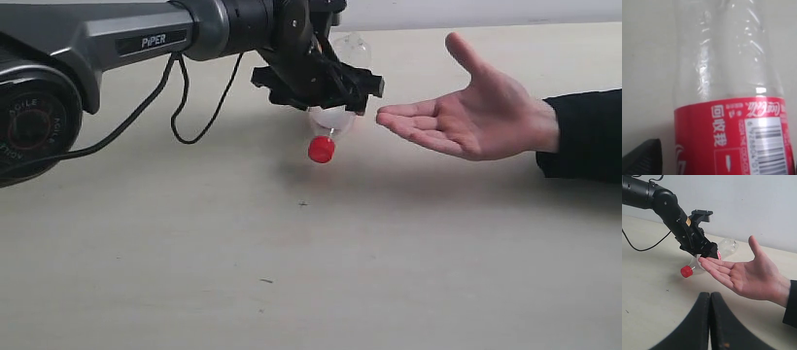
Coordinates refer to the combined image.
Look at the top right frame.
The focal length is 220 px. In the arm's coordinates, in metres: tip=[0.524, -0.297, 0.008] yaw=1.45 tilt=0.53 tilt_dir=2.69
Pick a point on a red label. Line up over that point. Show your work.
Red label: pixel (731, 152)
Spot straight below the gripper: (733, 156)
Offset right in the picture ≈ -0.006 m
Offset up in the picture ≈ 0.005 m
Picture right, in the arm's axes = (cos(yaw), sin(yaw)) = (cos(1.45), sin(1.45)) = (0.121, 0.993)
Picture up, in the arm's axes = (-sin(yaw), cos(yaw)) = (-0.993, 0.121)
Move = offset right × picture right + offset up × picture up = -0.006 × (0.121, 0.993) + 0.005 × (-0.993, 0.121) = (-0.006, -0.005) m
Goal = tip + move = (0.524, -0.297) + (-0.006, -0.005) = (0.518, -0.302) m
Distance to move = √((-0.006)² + (-0.005)²) = 0.008 m
Already lined up (within 0.02 m)? 0.008 < 0.02, so yes
